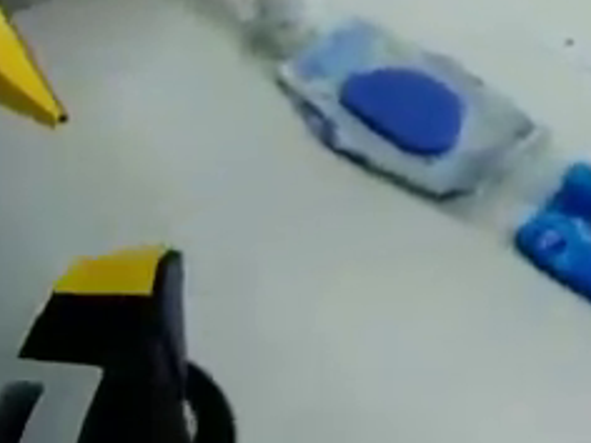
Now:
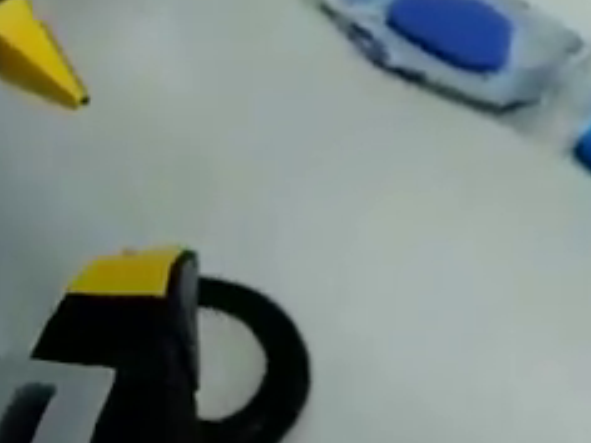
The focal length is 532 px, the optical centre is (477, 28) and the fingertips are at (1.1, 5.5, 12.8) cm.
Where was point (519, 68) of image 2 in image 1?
[465, 152]
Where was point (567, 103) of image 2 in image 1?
[510, 190]
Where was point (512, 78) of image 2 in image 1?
[455, 164]
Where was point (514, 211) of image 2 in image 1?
[446, 300]
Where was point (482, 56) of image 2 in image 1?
[429, 138]
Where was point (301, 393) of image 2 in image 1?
out of view
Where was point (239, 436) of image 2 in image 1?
out of view
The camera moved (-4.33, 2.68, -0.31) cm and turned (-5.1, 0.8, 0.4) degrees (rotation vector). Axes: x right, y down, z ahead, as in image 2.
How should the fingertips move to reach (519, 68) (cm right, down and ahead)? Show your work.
Same point in image 1: (465, 152)
Lens distortion: small
With the camera's turn undone = (465, 152) rotated by (5.1, -0.8, -0.4) degrees = (459, 103)
Disparity in x = 459 − 519 = -60 px
Pixels from centre = 459 − 477 = -18 px
Depth = (focal length × move right − pixels from centre × move ahead) ÷ disparity = (532 × (-4.33) − (-18) × (-0.31)) ÷ (-60) = (-2303.56 − 5.58) ÷ (-60) = -2309.14 ÷ (-60) = 38.5 cm
Right of the camera = (x − centre x) × depth ÷ focal length = (519 − 477) × 38.5 ÷ 532 = 3.0 cm
Down from the camera = (y − centre y) × depth ÷ focal length = (68 − 28) × 38.5 ÷ 532 = 2.9 cm
Offset = (right, down, depth) − fingertips = (3.0, 2.9, 38.5) − (1.1, 5.5, 12.8) = (1.9, -2.6, 25.7) cm
Between the fingers? no
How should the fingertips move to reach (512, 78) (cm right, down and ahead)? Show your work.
Same point in image 1: (455, 164)
Lens distortion: small
With the camera's turn undone = (455, 164) rotated by (5.1, -0.8, -0.4) degrees = (449, 115)
Disparity in x = 449 − 512 = -63 px
Pixels from centre = 449 − 477 = -28 px
Depth = (focal length × move right − pixels from centre × move ahead) ÷ disparity = (532 × (-4.33) − (-28) × (-0.31)) ÷ (-63) = (-2303.56 − 8.68) ÷ (-63) = -2312.24 ÷ (-63) = 36.7 cm
Right of the camera = (x − centre x) × depth ÷ focal length = (512 − 477) × 36.7 ÷ 532 = 2.4 cm
Down from the camera = (y − centre y) × depth ÷ focal length = (78 − 28) × 36.7 ÷ 532 = 3.4 cm
Offset = (right, down, depth) − fingertips = (2.4, 3.4, 36.7) − (1.1, 5.5, 12.8) = (1.3, -2.1, 23.9) cm
Between the fingers? no
